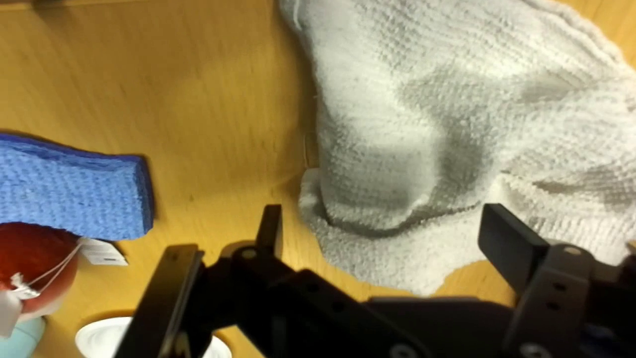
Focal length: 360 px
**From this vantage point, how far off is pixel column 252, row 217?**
268mm.

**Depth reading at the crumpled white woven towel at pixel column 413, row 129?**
196mm.

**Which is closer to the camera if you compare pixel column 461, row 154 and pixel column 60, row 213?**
Pixel column 461, row 154.

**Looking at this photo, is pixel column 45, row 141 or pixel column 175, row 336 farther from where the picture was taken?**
Pixel column 45, row 141.

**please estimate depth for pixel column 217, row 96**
200mm.

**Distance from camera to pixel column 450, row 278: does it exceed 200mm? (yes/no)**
Yes.

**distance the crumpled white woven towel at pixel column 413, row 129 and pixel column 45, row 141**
218mm.

